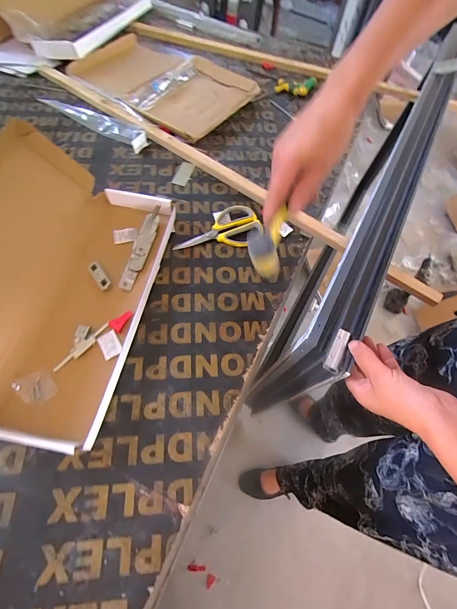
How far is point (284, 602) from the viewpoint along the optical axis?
938 millimetres

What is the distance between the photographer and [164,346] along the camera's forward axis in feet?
1.428

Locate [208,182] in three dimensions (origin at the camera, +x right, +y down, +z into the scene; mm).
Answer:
(-42, -257, 600)

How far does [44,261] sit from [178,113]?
1.582ft

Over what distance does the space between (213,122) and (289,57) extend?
15.24 inches

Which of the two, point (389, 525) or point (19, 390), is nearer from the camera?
point (19, 390)

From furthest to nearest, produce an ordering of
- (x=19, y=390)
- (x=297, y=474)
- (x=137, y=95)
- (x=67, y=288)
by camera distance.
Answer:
(x=297, y=474) → (x=137, y=95) → (x=67, y=288) → (x=19, y=390)

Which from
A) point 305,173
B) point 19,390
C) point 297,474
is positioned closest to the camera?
point 305,173

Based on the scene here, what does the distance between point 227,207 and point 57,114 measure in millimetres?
497

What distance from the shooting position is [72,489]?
0.346 meters

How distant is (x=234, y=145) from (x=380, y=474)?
0.738 meters

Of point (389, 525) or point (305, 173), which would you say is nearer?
point (305, 173)

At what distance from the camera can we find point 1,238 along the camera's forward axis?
418mm

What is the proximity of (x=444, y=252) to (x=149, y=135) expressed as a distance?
1703 millimetres

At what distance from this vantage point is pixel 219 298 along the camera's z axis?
0.475 metres

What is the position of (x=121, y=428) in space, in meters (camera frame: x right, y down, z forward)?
(-0.140, 0.163, 0.374)

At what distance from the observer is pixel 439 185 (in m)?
1.917

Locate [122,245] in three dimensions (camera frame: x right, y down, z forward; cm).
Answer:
(-18.9, -10.5, 51.2)

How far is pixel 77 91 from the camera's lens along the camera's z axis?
0.702 metres

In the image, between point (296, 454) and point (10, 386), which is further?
point (296, 454)

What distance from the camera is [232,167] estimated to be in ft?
2.053

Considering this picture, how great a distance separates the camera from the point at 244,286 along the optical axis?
49.3 cm

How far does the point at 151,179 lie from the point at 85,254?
0.736 feet
